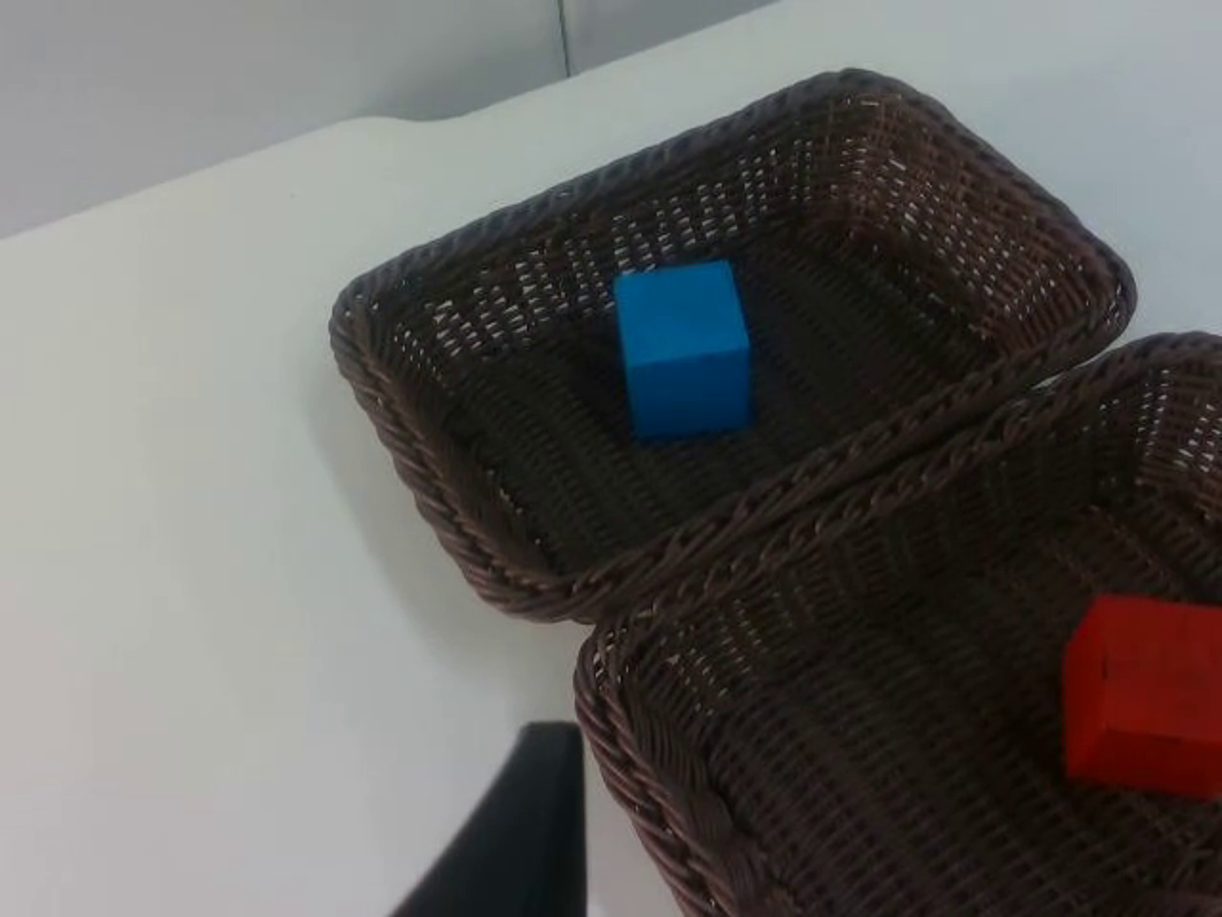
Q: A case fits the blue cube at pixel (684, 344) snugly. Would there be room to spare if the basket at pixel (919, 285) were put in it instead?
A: no
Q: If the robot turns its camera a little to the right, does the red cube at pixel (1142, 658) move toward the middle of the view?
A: yes
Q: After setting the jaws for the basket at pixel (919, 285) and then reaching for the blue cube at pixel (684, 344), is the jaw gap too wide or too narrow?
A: too wide
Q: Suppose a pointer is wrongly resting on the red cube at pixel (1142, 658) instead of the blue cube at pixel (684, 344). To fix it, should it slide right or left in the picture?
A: left
